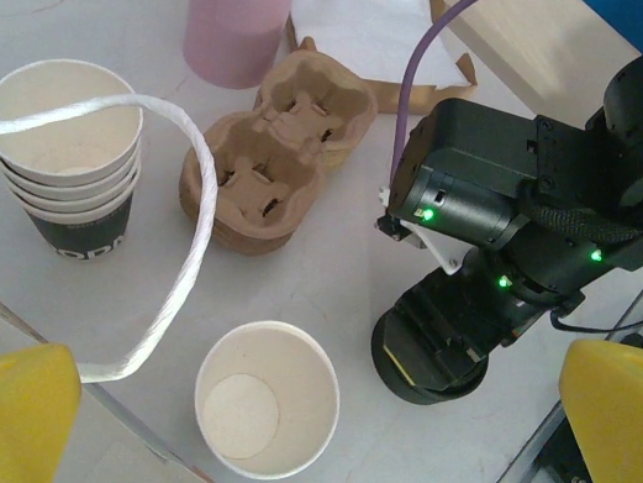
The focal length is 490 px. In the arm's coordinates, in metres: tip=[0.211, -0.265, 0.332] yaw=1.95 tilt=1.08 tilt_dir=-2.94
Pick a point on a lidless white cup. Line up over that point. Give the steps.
Lidless white cup: pixel (265, 398)
Spot straight below the gripper: (186, 476)
Gap right in the image ≈ 0.055 m
Gap up in the image ≈ 0.055 m
Image right, in the arm's axes = (cos(yaw), sin(yaw)) = (cos(1.95), sin(1.95)) = (-0.370, 0.929)
Image up, in the arm's axes = (-sin(yaw), cos(yaw)) = (-0.929, -0.370)
Move = gap right × image right + gap up × image up = 0.055 × (-0.370, 0.929) + 0.055 × (-0.929, -0.370) = (-0.071, 0.031) m
Target = tip + move = (0.211, -0.265) + (-0.071, 0.031) = (0.140, -0.234) m
Length of the move = √((-0.071)² + 0.031²) = 0.077 m
Lined up before moving (within 0.02 m)? 0.077 ≥ 0.02, so no
